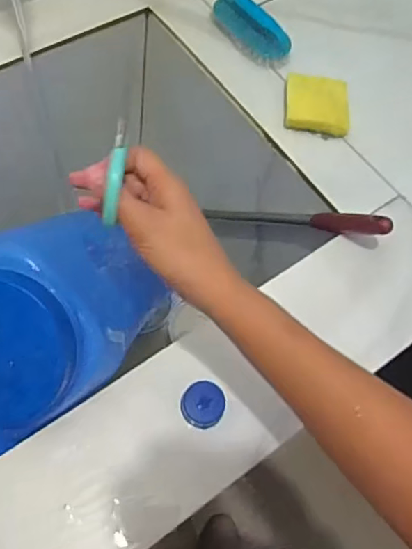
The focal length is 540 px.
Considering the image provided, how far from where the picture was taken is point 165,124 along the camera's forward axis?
2.729 feet

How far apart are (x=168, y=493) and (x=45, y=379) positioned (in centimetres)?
14.7

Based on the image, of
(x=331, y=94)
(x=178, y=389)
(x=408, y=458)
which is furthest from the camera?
(x=331, y=94)

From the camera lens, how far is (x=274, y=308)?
355mm

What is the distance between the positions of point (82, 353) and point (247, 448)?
6.74 inches

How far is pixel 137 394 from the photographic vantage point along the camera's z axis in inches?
18.83

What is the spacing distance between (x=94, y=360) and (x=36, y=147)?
377mm

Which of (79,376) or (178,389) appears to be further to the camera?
(178,389)

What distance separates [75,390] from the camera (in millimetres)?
443

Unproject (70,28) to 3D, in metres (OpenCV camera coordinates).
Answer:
(-0.177, -0.320, 0.670)

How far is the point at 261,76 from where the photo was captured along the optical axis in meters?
0.66

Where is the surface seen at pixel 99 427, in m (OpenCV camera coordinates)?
(-0.094, 0.132, 0.464)

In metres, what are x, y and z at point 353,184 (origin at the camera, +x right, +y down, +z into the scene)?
(0.166, -0.103, 0.616)

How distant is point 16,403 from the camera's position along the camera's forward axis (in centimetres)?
42.8

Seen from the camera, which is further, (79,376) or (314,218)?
(314,218)

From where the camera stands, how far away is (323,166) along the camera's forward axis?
616 mm

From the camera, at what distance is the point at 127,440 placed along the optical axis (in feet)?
1.53

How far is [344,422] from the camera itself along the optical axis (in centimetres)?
34.3

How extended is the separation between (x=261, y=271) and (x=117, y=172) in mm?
476

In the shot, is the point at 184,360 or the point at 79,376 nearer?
the point at 79,376

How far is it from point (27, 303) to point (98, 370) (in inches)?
3.82

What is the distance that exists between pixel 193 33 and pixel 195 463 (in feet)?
1.72

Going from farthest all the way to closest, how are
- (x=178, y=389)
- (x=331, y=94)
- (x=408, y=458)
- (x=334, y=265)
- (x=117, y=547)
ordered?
(x=331, y=94)
(x=334, y=265)
(x=178, y=389)
(x=117, y=547)
(x=408, y=458)
